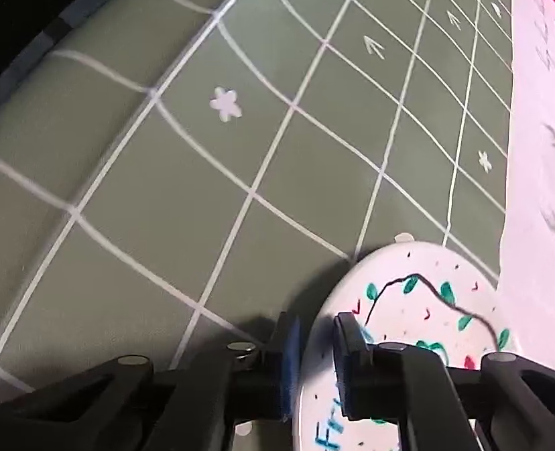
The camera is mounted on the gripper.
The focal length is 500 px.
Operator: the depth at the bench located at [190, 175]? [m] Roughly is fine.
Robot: 0.17
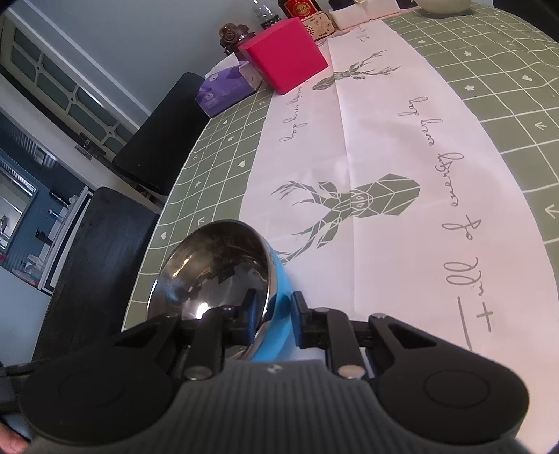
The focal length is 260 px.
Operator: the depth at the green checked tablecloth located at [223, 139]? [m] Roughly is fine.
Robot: 0.48
